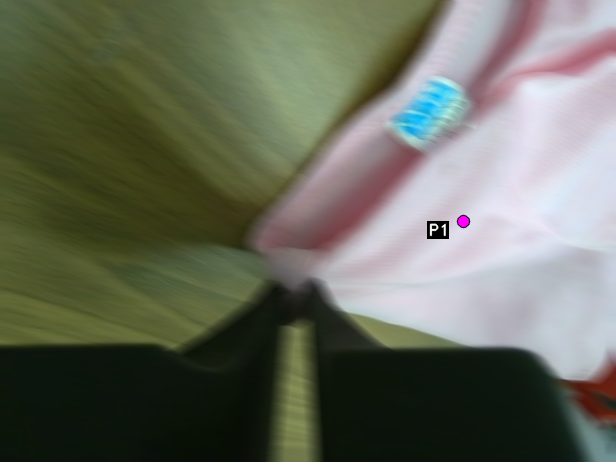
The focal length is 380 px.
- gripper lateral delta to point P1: Right by 3.0 inches.
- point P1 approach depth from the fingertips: 1.3 inches.
